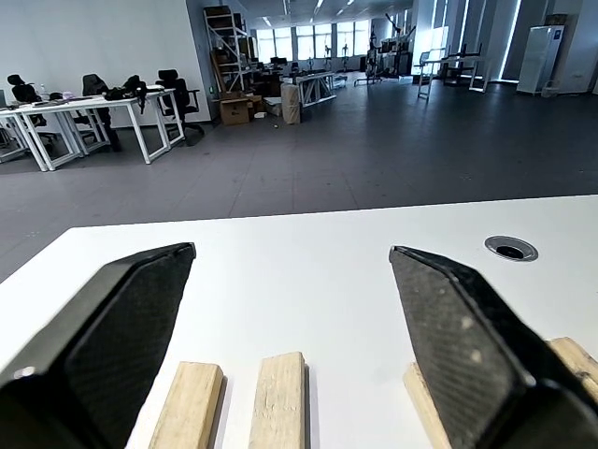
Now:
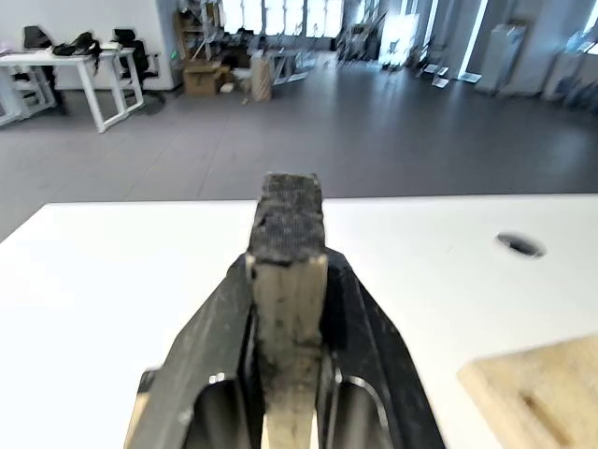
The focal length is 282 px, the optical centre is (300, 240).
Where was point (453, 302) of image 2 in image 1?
hidden
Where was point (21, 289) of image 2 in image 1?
[34, 297]
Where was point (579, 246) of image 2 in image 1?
[583, 249]
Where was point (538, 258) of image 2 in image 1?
[527, 263]
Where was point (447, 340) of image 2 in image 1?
[401, 346]
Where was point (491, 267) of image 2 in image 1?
hidden
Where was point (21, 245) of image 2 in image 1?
[43, 261]
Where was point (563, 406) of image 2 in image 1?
hidden
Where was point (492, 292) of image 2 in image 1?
hidden
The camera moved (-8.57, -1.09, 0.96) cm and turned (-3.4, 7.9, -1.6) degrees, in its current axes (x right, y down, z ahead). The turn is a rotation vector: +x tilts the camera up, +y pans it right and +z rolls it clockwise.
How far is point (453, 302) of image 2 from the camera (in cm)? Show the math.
Same point in image 1: hidden, so can't triangulate
Depth: about 30.9 cm
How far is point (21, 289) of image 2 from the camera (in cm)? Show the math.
Same point in image 1: (34, 297)
Lens distortion: small
With the camera's turn undone = (34, 297) rotated by (3.4, -7.9, 1.6) degrees = (-49, 278)
Disparity in x = -49 - 21 = -70 px
Pixels from centre = -49 - 300 = -349 px
Depth = (focal length * move right - pixels from centre * move ahead) / disparity = (282 * (-8.57) - (-349) * 0.96) / (-70) = (-2416.74 - (-335.04)) / (-70) = -2081.7 / (-70) = 29.7 cm
